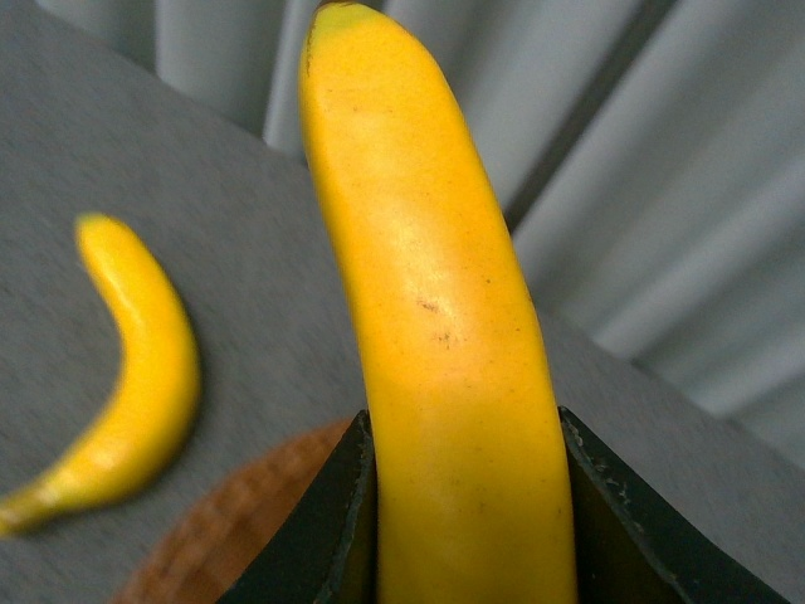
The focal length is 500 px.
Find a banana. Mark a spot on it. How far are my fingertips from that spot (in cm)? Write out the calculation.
Where the fingertips would meet: pixel (442, 420), depth ≈ 10.0 cm
Banana: pixel (476, 512), depth ≈ 7.3 cm
Ahead = object depth - fingertip depth = 7.3 - 10.0 = -2.7 cm
Right of the fingertips ≈ 0.3 cm
Down from the fingertips ≈ 0.7 cm
Straight-line distance = sqrt(ahead^2 + right^2 + down^2) = sqrt((-2.7)^2 + 0.3^2 + 0.7^2) = 2.8 cm
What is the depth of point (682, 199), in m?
0.378
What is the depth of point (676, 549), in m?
0.064
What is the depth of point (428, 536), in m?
0.074
